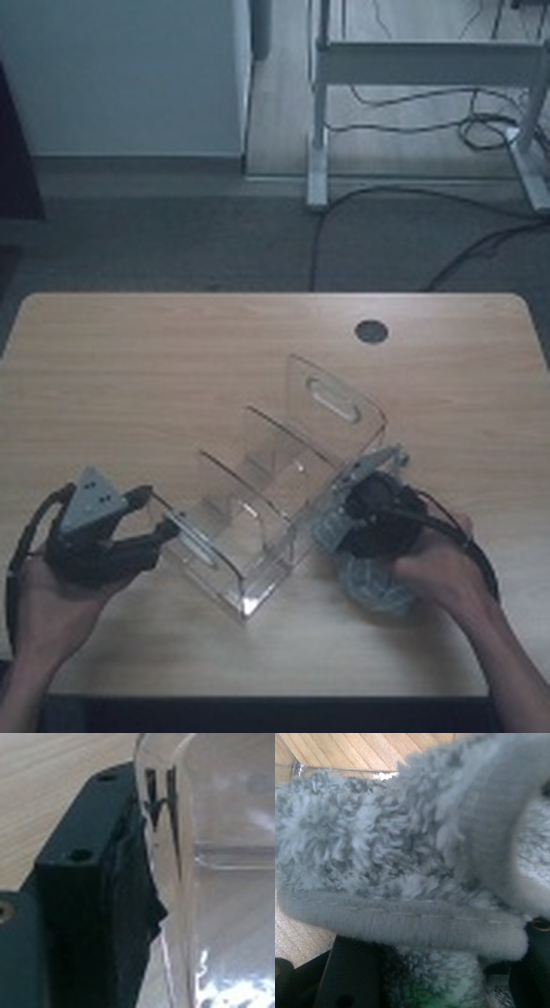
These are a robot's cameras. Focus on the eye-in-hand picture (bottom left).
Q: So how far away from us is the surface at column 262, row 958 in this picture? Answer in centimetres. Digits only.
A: 20.5
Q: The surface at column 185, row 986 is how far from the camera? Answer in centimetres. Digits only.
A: 19.7
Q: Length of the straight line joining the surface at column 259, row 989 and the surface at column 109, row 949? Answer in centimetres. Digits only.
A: 12.7
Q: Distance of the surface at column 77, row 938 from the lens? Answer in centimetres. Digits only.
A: 8.3
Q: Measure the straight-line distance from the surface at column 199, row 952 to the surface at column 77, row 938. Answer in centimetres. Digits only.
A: 13.2
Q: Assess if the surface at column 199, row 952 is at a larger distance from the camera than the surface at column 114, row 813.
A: yep
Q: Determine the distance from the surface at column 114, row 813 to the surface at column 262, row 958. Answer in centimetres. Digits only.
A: 13.0
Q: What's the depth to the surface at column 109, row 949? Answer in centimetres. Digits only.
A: 8.3
